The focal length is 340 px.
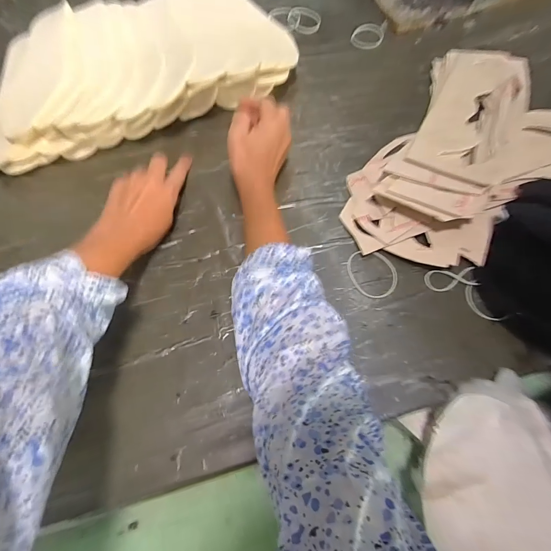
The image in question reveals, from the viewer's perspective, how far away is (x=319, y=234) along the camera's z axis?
404 mm

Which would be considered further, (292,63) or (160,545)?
(292,63)

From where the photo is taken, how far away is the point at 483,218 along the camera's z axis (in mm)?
380

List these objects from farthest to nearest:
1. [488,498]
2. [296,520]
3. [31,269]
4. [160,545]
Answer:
1. [160,545]
2. [488,498]
3. [31,269]
4. [296,520]

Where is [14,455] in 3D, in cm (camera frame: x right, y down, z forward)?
(-15.0, 10.3, 19.8)

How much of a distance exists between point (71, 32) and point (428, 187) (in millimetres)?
522

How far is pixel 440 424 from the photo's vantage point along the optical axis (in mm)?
303

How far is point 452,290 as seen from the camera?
36.2 centimetres

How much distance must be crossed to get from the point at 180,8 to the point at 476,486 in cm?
67.8

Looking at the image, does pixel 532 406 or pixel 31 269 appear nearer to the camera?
pixel 31 269

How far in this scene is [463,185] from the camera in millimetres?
370

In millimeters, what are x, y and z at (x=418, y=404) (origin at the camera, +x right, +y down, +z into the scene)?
(133, 120, 320)

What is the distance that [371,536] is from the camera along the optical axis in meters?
0.18

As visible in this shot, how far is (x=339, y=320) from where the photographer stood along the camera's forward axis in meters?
0.29

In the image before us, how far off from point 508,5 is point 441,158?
13.81 inches

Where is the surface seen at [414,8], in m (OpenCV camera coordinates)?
(0.218, -0.417, 0.538)

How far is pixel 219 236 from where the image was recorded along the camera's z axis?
15.96 inches

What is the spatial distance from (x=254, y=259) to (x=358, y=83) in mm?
351

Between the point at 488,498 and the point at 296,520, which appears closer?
the point at 296,520

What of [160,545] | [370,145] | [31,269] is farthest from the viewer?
[370,145]

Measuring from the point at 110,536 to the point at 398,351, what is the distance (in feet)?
1.07

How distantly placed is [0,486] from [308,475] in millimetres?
171

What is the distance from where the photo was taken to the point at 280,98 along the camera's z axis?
49.5 centimetres
